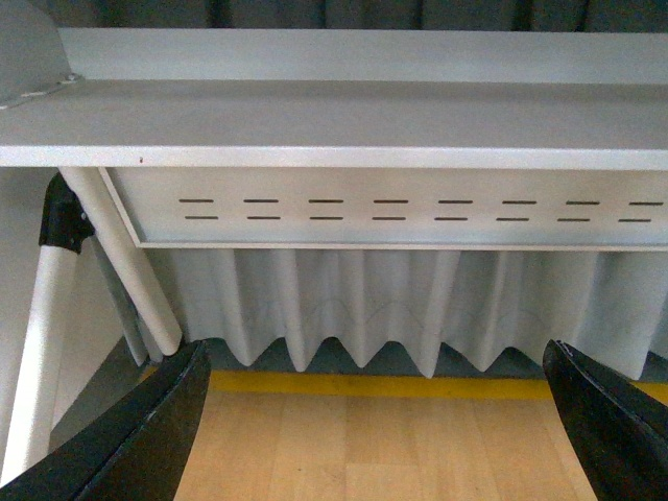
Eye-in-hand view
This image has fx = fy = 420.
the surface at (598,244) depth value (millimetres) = 608
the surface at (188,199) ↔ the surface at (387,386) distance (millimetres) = 504
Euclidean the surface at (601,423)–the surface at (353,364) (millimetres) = 772
